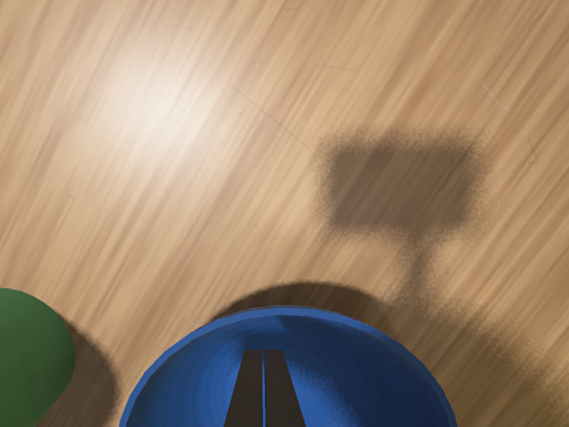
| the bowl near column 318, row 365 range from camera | 19.9 centimetres |
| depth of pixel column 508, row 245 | 19.8 centimetres |
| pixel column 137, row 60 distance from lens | 16.9 centimetres |
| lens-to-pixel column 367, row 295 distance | 19.8 centimetres |
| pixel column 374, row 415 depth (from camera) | 19.7 centimetres |
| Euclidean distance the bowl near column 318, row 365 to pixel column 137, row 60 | 18.2 centimetres |
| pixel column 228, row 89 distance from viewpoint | 17.4 centimetres |
